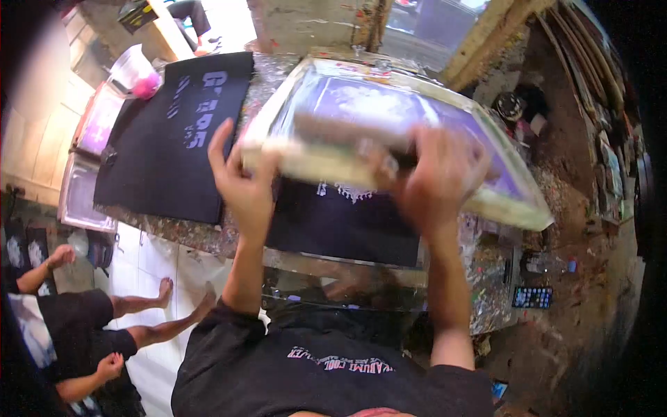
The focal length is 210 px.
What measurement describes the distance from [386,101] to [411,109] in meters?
0.060

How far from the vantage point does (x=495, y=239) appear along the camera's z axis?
1.596ft

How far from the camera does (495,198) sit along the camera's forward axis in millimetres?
232

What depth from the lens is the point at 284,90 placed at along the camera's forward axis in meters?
0.320

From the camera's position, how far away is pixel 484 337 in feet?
1.572

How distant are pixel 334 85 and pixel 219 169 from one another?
35.5cm

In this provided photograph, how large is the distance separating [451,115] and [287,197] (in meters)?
0.474

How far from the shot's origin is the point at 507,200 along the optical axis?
0.232 m

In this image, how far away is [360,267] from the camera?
49.1 cm

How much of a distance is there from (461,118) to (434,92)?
0.369ft

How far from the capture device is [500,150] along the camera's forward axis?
37.7 centimetres

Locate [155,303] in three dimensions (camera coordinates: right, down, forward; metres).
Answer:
(-1.067, 0.605, 0.915)

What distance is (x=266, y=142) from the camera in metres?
0.230

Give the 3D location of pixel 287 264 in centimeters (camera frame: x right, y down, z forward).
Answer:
(-9.0, 13.5, 48.1)

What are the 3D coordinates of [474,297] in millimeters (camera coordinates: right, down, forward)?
(419, 256, 456)

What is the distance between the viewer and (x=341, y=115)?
364mm

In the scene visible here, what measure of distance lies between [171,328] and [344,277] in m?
0.751

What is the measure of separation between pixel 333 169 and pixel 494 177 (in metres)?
0.342
